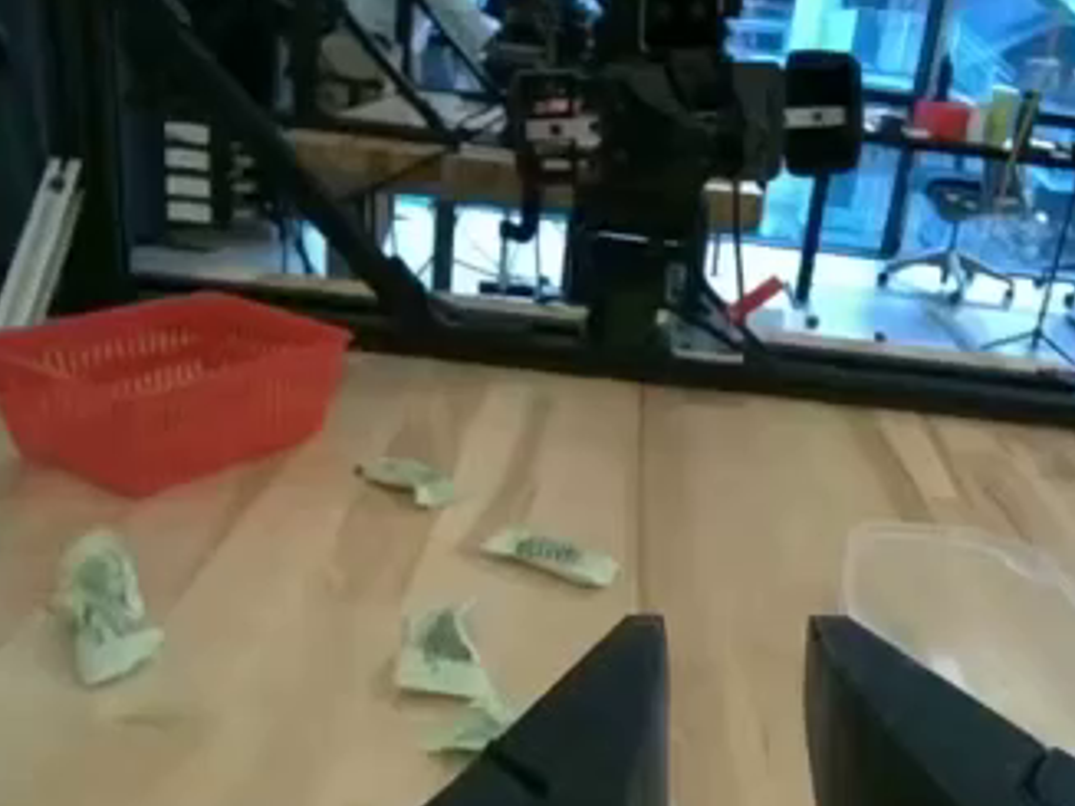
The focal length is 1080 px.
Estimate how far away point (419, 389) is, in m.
0.672
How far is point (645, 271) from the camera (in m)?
0.734
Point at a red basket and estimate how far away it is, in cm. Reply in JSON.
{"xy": [106, 419], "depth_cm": 47.6}
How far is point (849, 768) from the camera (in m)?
0.090
